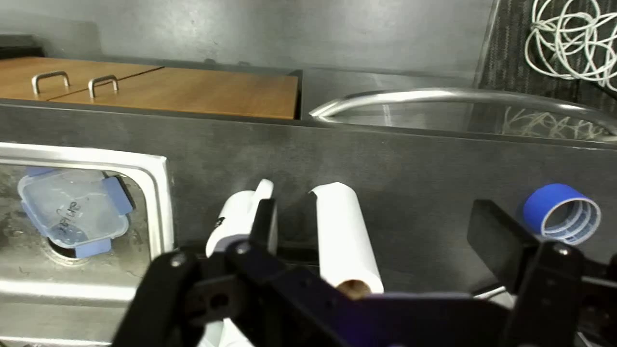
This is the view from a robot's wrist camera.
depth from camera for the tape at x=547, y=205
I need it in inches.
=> 20.6
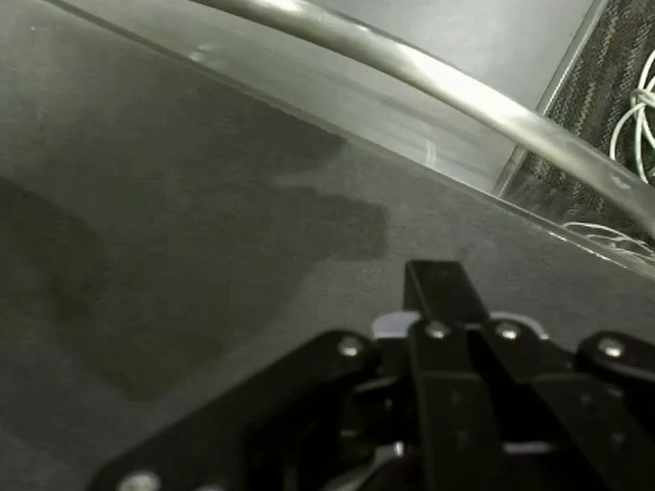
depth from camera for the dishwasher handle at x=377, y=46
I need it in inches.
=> 15.2
